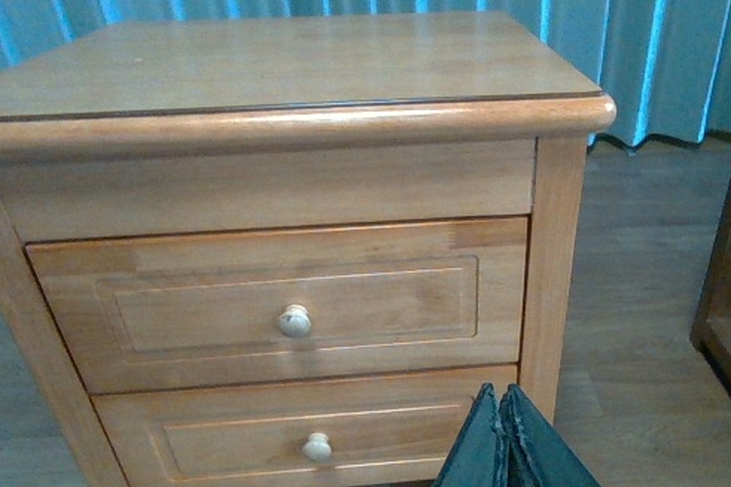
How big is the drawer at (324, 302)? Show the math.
Actual size ≈ 36.8 cm
Edge pixels: (55, 319), (522, 291)
Size in the image = √((522 − 55)² + (319 − 291)²) = 468 px
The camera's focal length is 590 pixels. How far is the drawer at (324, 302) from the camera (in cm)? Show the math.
Distance from the camera = focal length × actual size ÷ size in the image = 590 × 36.8 ÷ 468 = 46.4 cm
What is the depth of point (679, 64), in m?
1.566
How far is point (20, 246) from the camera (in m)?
0.419
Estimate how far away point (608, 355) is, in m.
0.922
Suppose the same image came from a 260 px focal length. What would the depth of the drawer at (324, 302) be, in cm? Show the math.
Distance from the camera = focal length × actual size ÷ size in the image = 260 × 36.8 ÷ 468 = 20.4 cm
